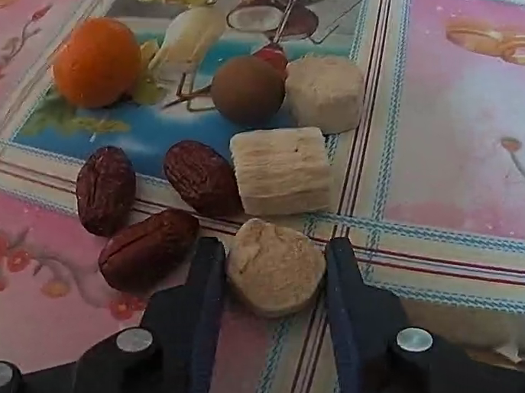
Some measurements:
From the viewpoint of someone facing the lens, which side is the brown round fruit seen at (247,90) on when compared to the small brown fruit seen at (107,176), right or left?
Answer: Left.
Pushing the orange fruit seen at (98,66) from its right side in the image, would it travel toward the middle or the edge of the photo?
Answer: The edge.
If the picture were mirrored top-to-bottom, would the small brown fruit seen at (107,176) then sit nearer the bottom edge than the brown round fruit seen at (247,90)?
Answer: No.
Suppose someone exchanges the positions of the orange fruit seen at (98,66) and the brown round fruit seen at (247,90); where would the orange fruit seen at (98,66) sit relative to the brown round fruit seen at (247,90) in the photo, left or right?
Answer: Right.
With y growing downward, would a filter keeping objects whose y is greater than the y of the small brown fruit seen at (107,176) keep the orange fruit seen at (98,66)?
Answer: No.
